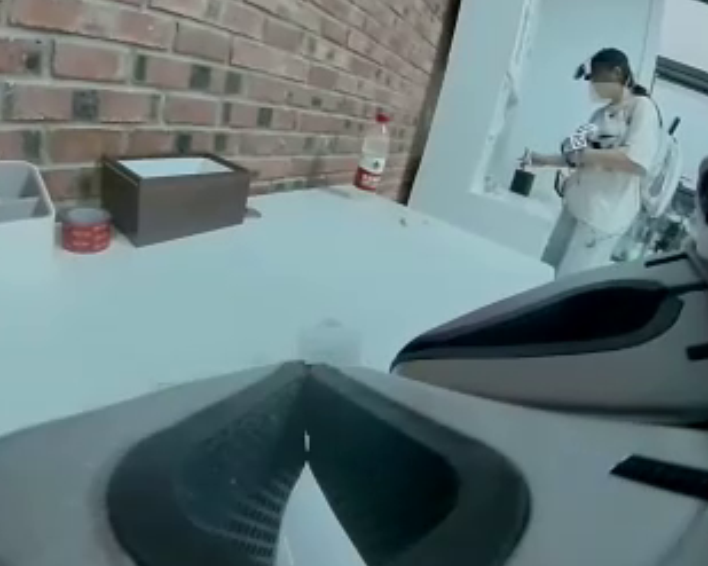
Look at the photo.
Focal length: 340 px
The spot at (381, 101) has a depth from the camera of 100 centimetres.
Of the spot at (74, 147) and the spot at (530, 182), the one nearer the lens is the spot at (74, 147).
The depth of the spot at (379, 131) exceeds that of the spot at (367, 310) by 32 centimetres.
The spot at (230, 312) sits 37 centimetres from the camera.
